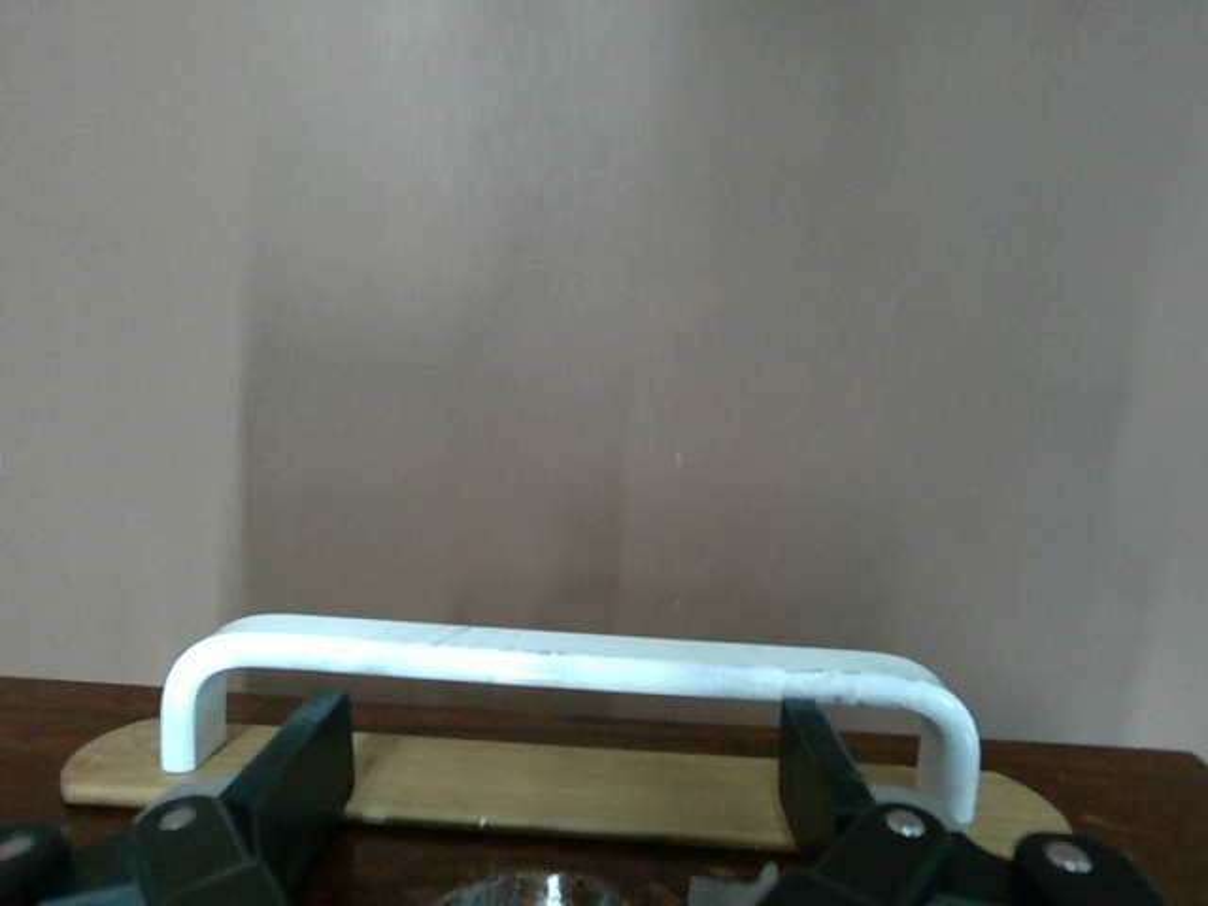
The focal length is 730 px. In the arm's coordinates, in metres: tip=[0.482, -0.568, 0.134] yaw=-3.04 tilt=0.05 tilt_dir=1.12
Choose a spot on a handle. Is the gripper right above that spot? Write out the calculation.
Handle: pixel (567, 657)
Spot straight below the gripper: (595, 563)
Gap right in the image ≈ 0.004 m
Gap up in the image ≈ 0.025 m (measured parallel to the ground, though from here the point appears below the landing spot)
Image right, in the arm's axes = (cos(yaw), sin(yaw)) = (cos(-3.04), sin(-3.04)) = (-0.995, -0.101)
Image up, in the arm's axes = (-sin(yaw), cos(yaw)) = (0.101, -0.995)
Move = gap right * image right + gap up * image up = 0.004 * (-0.995, -0.101) + 0.025 * (0.101, -0.995) = (-0.001, -0.025) m
Target = tip + move = (0.482, -0.568) + (-0.001, -0.025) = (0.481, -0.593) m
Distance to move = sqrt((-0.001)^2 + (-0.025)^2) = 0.025 m
Lined up (within 0.02 m)? 0.025 >= 0.02, so no
